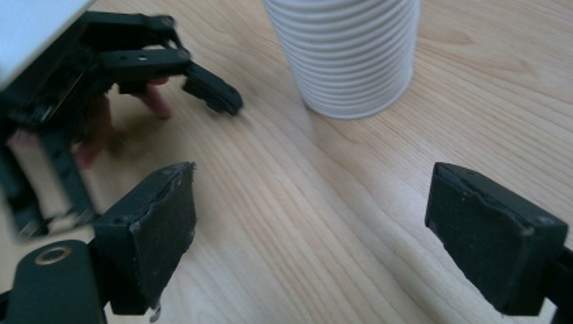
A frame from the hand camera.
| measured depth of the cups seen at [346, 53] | 13.2 cm |
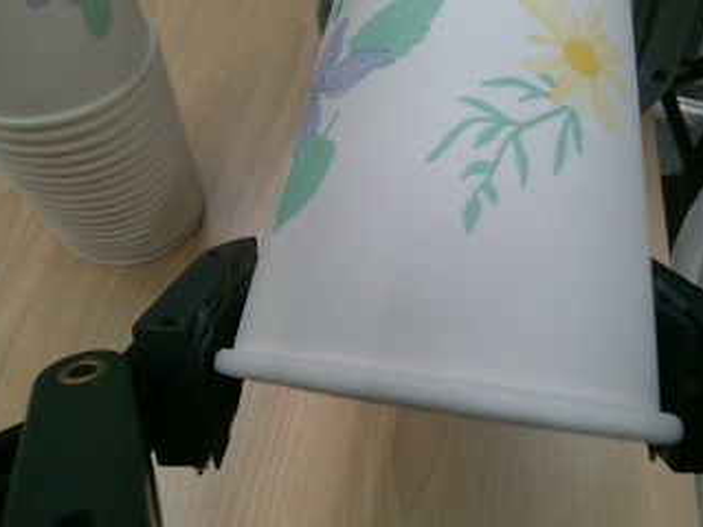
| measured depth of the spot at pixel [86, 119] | 15.8 cm |
